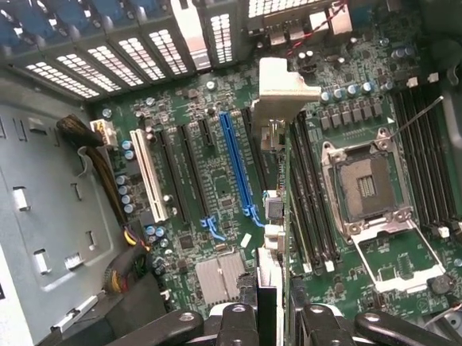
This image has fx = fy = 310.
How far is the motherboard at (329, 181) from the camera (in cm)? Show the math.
Real span ≈ 30.8 cm
Endpoints: (142, 229), (450, 151)
Span in the image = √((450 - 142)² + (229 - 151)²) = 318 px
Distance from the camera = focal length × real span / span in the image = 310 × 30.8 / 318 = 30.0 cm
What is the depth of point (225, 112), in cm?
28.7
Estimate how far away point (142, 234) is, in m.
0.295
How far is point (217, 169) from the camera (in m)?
0.298
